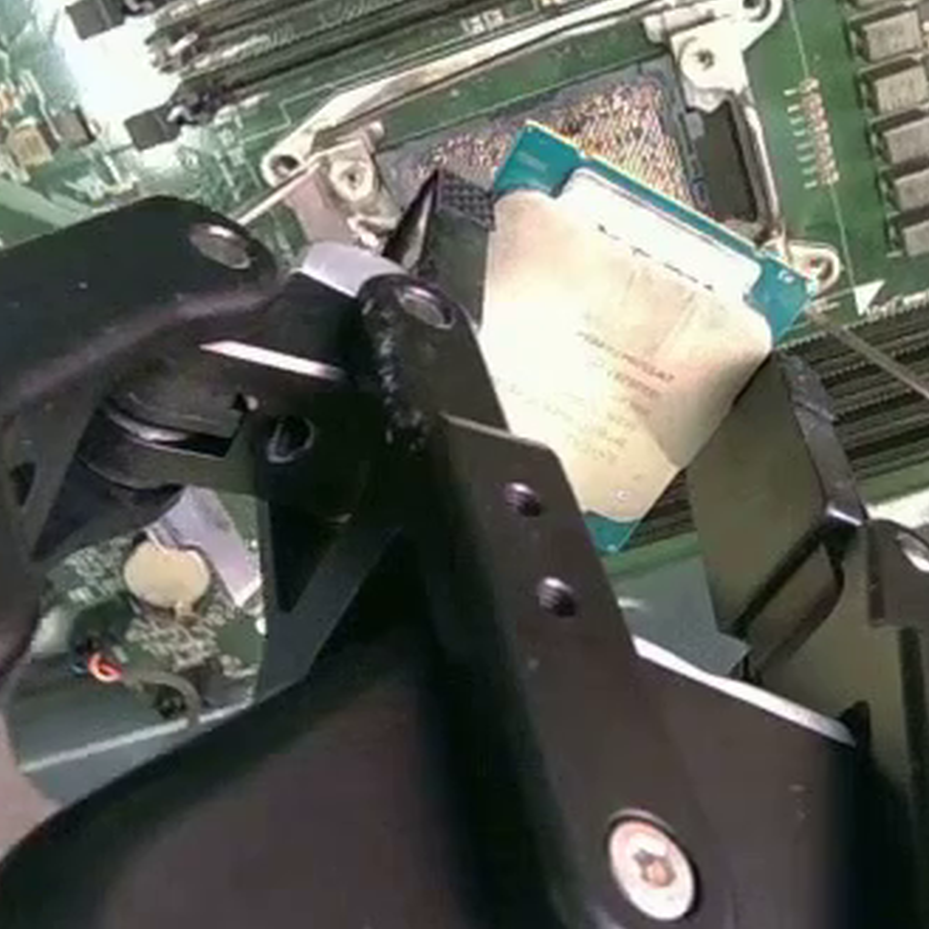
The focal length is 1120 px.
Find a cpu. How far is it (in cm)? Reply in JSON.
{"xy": [625, 351], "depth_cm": 14.5}
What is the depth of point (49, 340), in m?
0.085
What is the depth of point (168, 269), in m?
0.100
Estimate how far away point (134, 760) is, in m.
0.275
